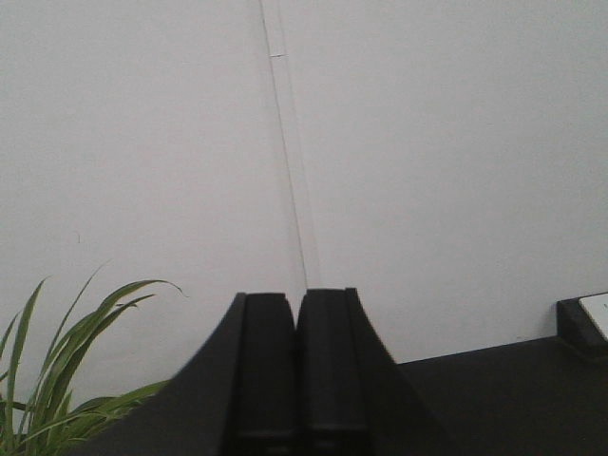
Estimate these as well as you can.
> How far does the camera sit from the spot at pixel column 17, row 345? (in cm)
50.8
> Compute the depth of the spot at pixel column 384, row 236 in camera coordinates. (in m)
0.828
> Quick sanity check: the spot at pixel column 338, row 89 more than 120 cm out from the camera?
no
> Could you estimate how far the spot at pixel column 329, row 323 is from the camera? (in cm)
9.7
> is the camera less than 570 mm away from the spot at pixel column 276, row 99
no
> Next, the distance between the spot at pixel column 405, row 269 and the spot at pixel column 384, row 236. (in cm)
7.4
